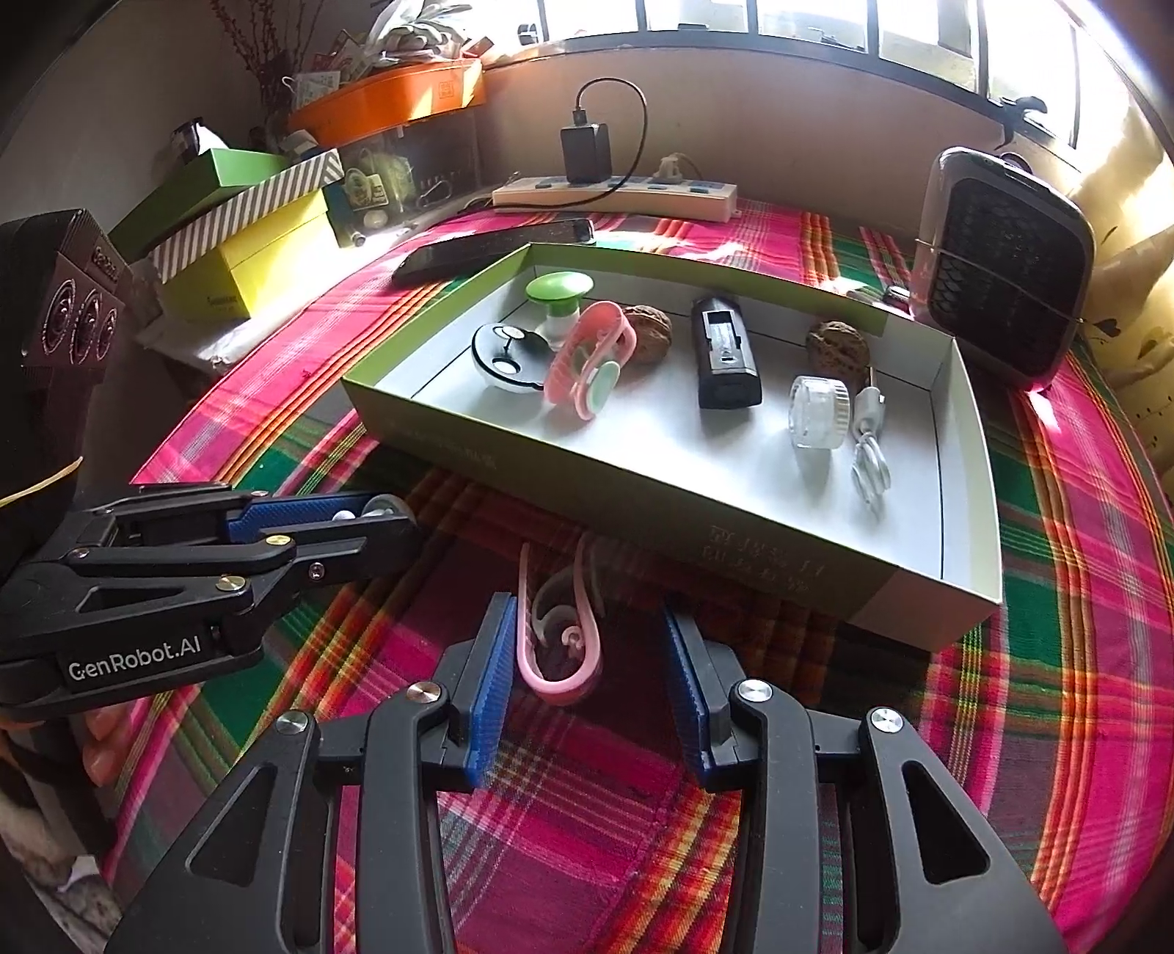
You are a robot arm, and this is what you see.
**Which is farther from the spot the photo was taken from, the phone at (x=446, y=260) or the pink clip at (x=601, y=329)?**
The phone

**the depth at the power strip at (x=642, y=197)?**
36.0 centimetres

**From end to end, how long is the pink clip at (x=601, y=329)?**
4.5 centimetres

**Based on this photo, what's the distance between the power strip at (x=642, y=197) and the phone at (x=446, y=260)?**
19.7 centimetres

